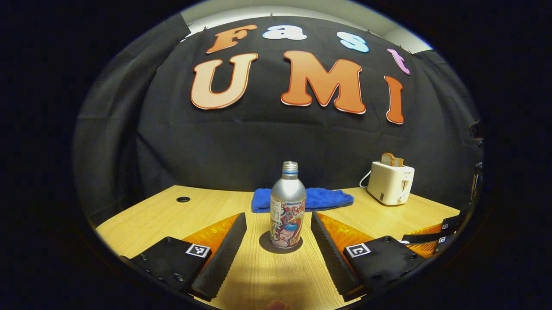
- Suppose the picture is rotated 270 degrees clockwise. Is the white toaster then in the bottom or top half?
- Top
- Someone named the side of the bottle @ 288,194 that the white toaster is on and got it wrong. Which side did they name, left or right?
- Left
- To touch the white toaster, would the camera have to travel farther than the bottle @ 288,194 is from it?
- Yes
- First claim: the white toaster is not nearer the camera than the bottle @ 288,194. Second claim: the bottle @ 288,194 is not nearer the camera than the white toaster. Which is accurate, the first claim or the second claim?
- The first claim
